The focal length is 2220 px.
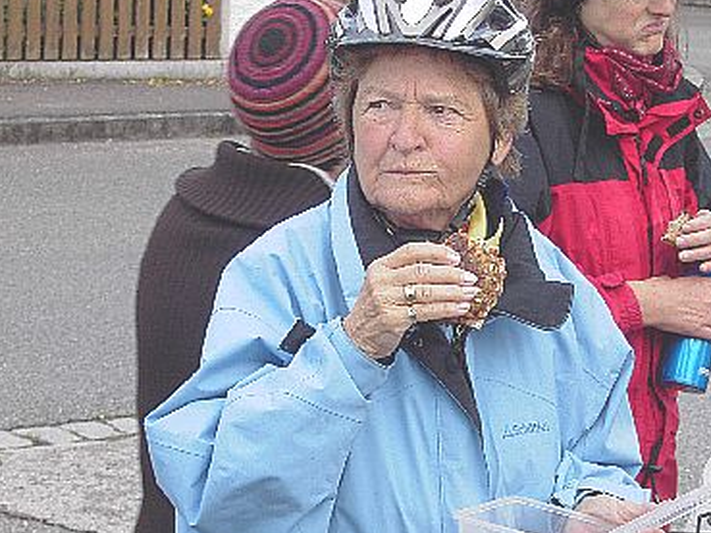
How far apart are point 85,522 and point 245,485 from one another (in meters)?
4.05

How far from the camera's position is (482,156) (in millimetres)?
2963

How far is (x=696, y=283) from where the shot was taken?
12.2 feet

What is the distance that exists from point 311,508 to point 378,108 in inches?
21.7

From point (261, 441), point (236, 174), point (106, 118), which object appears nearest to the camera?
point (261, 441)

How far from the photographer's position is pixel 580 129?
3689mm

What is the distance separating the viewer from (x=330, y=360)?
266cm

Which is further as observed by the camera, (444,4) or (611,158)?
(611,158)

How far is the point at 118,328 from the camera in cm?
918

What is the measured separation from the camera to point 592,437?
302 cm

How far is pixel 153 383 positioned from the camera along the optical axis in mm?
3500

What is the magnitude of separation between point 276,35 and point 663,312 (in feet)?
2.62

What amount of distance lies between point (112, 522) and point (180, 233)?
10.8ft

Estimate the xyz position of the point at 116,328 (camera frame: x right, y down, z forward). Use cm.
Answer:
(-99, 25, 918)

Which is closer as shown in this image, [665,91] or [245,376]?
[245,376]

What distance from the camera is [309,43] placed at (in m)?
3.44

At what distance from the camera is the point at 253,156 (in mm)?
3474

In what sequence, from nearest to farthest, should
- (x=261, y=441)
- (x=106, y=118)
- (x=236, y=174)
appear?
(x=261, y=441), (x=236, y=174), (x=106, y=118)

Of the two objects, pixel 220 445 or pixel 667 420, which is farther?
pixel 667 420

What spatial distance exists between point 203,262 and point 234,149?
20 centimetres

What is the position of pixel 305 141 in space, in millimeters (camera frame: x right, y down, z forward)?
(-77, -193, 3427)

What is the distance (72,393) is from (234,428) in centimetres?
545

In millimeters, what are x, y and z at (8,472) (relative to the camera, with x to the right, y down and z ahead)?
(-1094, 651, 7021)
